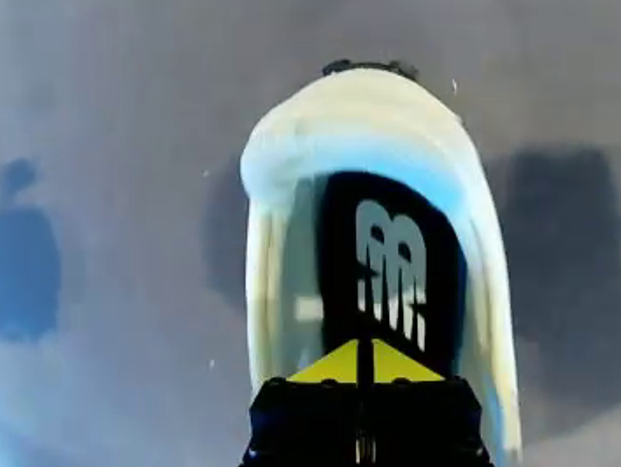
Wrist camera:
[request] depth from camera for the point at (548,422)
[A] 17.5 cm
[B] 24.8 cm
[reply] A
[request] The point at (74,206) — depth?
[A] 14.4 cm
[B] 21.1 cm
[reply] B
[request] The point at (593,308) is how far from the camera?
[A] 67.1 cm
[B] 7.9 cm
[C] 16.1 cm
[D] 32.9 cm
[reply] C
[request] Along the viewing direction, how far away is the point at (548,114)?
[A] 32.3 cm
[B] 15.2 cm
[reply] B
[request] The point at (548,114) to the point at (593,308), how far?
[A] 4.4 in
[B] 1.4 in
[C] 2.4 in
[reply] A
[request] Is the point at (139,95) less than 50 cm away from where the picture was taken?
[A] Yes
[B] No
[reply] A
